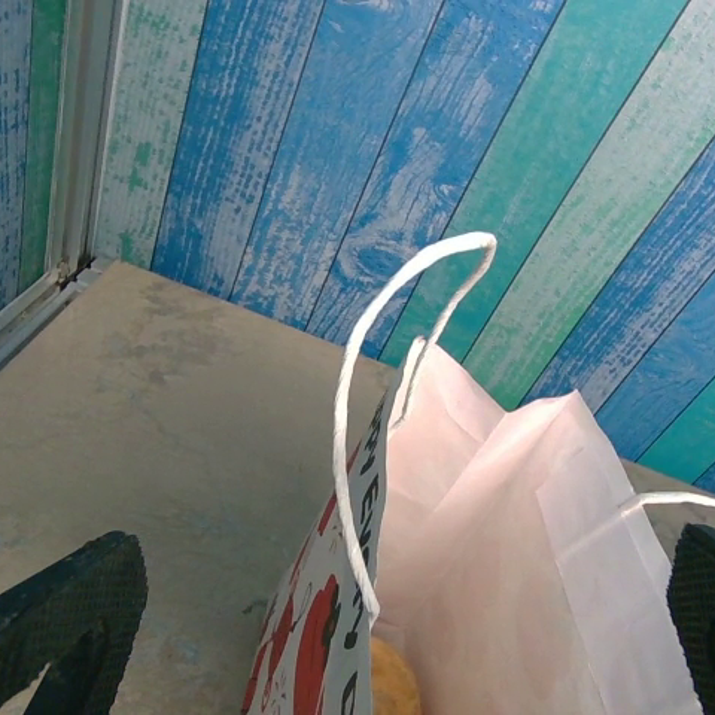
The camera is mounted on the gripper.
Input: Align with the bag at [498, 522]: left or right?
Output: right
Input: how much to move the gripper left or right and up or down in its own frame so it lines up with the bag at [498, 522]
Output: right by 5.1 centimetres, then down by 15.4 centimetres
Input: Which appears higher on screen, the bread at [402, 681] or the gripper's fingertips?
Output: the gripper's fingertips
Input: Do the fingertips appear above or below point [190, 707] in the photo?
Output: above
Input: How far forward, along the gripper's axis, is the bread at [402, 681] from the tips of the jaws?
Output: about 14.5 centimetres
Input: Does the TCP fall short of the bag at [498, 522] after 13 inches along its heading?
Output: no
